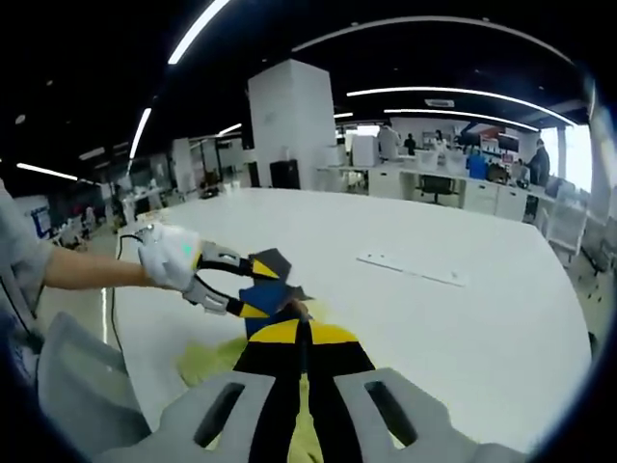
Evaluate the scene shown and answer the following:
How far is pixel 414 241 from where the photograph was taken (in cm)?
54.9

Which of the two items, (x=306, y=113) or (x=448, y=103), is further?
(x=448, y=103)

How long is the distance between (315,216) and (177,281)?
0.669 metres

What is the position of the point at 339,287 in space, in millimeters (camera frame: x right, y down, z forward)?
(74, 117, 413)

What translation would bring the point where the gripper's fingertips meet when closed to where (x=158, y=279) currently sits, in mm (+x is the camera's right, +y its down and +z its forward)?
(-178, -1, 58)

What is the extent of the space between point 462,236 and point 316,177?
9.109 ft

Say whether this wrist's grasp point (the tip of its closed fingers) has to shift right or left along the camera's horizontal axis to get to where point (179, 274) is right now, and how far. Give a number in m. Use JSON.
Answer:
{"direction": "left", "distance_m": 0.154}

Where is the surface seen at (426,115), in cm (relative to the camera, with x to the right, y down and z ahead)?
(415.8, -398.2, 520.6)

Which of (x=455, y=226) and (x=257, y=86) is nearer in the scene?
(x=455, y=226)

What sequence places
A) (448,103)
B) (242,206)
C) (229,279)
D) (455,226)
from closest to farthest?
(229,279), (455,226), (242,206), (448,103)

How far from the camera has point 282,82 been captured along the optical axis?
8.135ft

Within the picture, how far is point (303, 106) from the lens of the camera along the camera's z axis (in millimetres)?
2646

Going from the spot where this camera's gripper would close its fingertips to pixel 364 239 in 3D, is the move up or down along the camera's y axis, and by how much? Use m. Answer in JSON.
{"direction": "up", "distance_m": 0.032}

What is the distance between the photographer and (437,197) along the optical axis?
259.8 cm

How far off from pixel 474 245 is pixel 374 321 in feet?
1.456

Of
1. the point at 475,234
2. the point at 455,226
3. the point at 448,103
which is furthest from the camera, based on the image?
the point at 448,103

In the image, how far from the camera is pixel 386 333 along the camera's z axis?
0.285 metres

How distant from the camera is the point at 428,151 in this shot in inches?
71.32

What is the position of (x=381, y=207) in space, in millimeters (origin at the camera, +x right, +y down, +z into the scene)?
(340, -107, 859)

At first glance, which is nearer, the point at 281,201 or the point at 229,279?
the point at 229,279

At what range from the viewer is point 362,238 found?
0.612 metres

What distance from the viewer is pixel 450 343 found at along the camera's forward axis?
0.742 feet

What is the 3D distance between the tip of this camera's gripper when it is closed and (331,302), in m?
0.264

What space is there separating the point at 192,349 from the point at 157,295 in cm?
24.8

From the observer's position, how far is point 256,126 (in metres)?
3.106

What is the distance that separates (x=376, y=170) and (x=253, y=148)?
7.588 feet

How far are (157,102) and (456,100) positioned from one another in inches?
295.35
